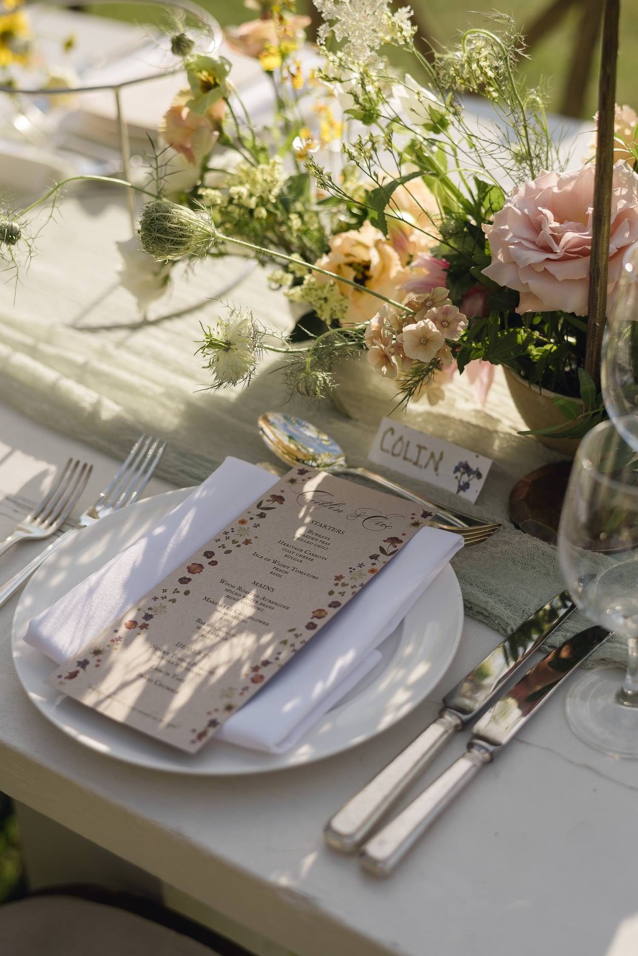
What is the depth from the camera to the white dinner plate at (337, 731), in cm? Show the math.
Edge pixels: (25, 587), (423, 701)
Physical span across the line of sight: about 27.1 cm
Apparent span = sqrt((423 - 25)^2 + (701 - 587)^2) = 414 px
Focal length: about 860 px
Distance = focal length * physical span / apparent span = 860 * 27.1 / 414 = 56.3 cm
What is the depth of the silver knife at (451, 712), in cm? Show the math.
Edge pixels: (568, 594), (329, 847)
Physical span across the line of sight: about 22.5 cm
Apparent span = sqrt((568 - 329)^2 + (847 - 594)^2) = 348 px
Distance = focal length * physical span / apparent span = 860 * 22.5 / 348 = 55.6 cm
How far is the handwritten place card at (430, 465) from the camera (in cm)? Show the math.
Edge pixels: (374, 438), (484, 482)
Physical span across the line of sight: about 11.8 cm
Apparent span = sqrt((484 - 374)^2 + (482 - 438)^2) = 118 px
Distance = focal length * physical span / apparent span = 860 * 11.8 / 118 = 86.0 cm
